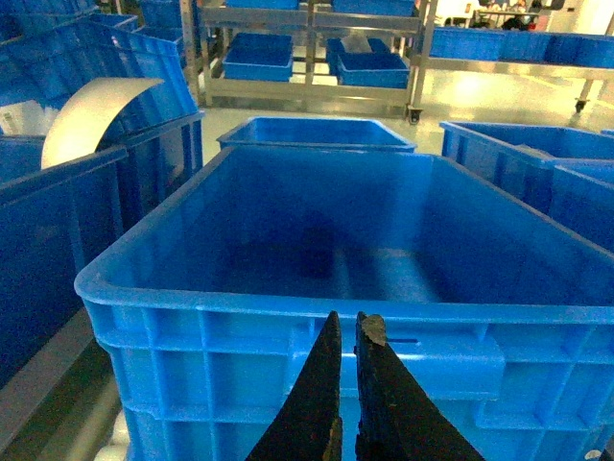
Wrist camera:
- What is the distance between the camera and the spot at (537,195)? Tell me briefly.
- Roughly 581mm from the viewpoint.
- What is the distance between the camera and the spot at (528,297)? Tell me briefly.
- Roughly 328mm.
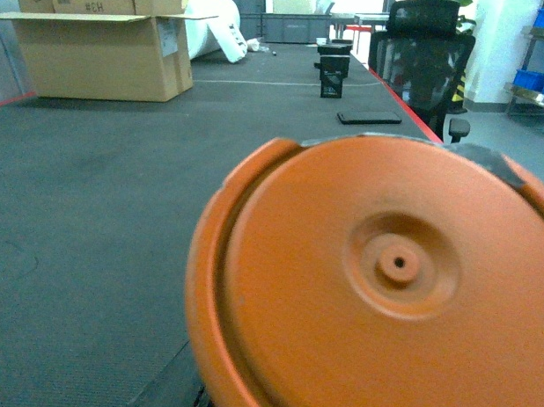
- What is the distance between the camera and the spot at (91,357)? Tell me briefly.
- Roughly 334mm from the viewpoint.
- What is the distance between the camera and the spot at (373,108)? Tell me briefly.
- Roughly 1102mm.
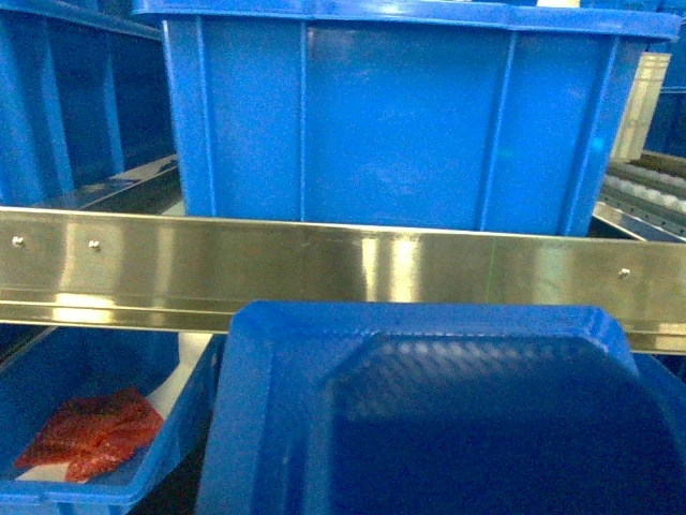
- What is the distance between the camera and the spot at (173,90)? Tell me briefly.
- Roughly 293mm from the viewpoint.
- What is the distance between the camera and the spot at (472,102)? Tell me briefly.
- Roughly 292mm.
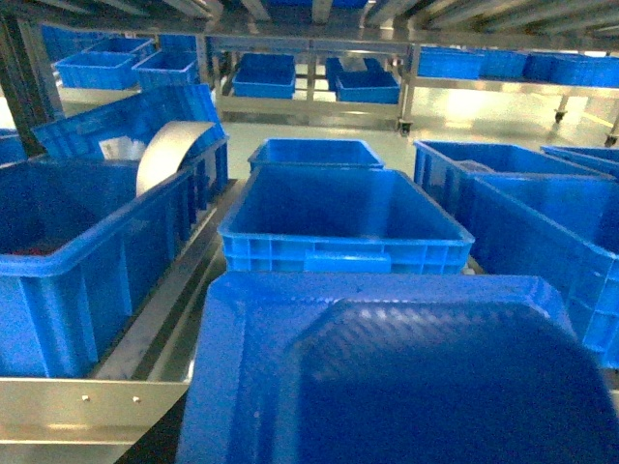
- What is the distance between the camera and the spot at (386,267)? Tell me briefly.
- Roughly 465mm from the viewpoint.
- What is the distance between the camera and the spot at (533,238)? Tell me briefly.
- Roughly 602mm.
